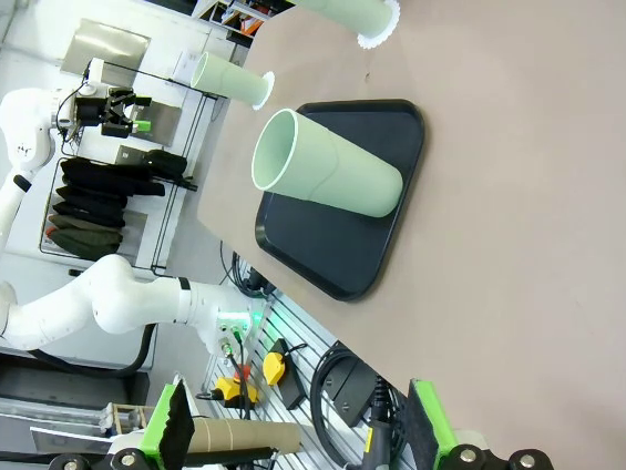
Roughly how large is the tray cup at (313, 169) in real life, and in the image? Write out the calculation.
Physical span ≈ 16.4 cm
Edge pixels: (258, 140), (391, 210)
Span in pixels = √((391 - 258)² + (210 - 140)²) = 150 px
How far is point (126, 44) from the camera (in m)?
2.651
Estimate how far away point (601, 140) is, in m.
0.238
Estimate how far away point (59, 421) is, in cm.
311.6
